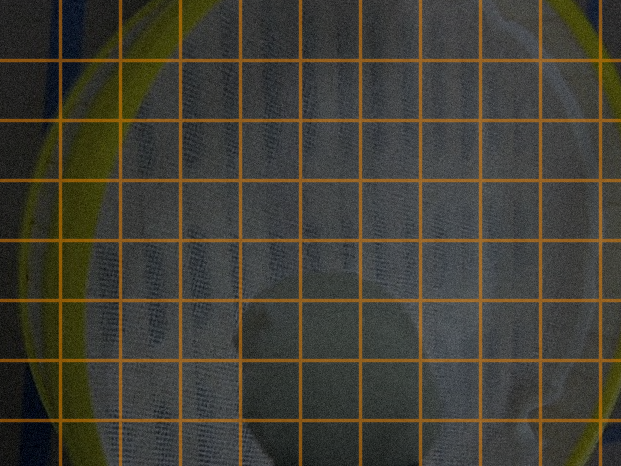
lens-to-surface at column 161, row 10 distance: 15.7 cm.
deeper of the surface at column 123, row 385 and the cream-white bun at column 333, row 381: The surface at column 123, row 385.
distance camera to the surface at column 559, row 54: 24.7 cm.
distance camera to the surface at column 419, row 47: 23.1 cm.
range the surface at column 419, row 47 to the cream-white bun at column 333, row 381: 13.7 cm.
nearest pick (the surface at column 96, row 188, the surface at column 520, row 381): The surface at column 96, row 188.
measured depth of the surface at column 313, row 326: 15.0 cm.
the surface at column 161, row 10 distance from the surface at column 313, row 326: 8.3 cm.
